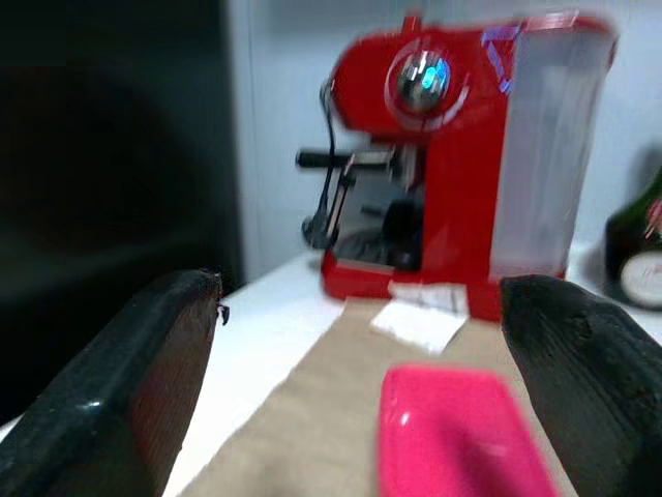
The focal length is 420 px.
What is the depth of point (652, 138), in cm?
48.4
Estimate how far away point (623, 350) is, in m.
0.062
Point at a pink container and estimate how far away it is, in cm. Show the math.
Location: (450, 440)
Edges: (378, 431), (529, 431)
Size in the image = 529 - 378 = 151 px
Actual size: about 6.4 cm
Depth = focal length * actual size / size in the image = 420 * 6.4 / 151 = 17.8 cm
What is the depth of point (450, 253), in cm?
40.3
